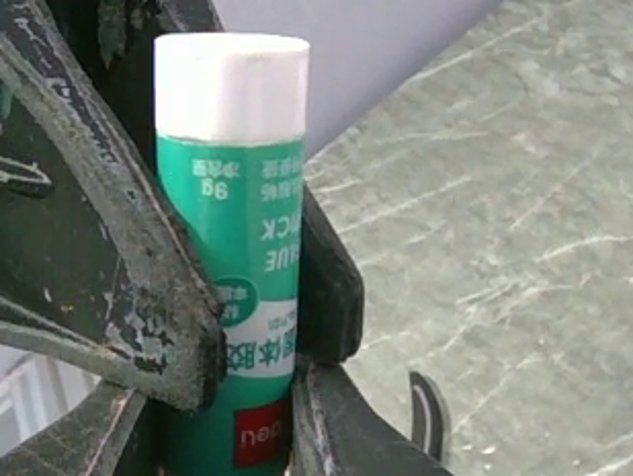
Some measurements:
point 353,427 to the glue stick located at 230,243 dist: 2.7 centimeters
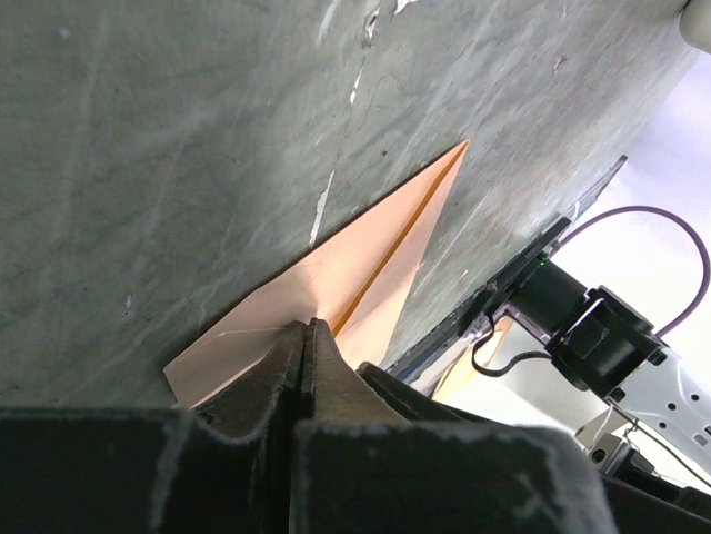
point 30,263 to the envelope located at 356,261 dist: 10.0 centimeters
